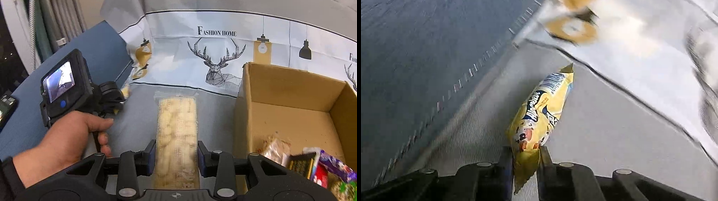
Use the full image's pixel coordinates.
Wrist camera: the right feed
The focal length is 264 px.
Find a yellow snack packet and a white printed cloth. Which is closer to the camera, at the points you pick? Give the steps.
Yellow snack packet: at (539, 118), depth ~ 14.9 cm
White printed cloth: at (657, 36), depth ~ 35.5 cm
Compare the depths: 14.9 < 35.5
Answer: yellow snack packet
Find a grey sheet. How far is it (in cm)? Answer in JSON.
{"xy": [604, 136], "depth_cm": 23.1}
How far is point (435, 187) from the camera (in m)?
0.085
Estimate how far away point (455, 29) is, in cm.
13.1
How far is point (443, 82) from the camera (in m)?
0.153
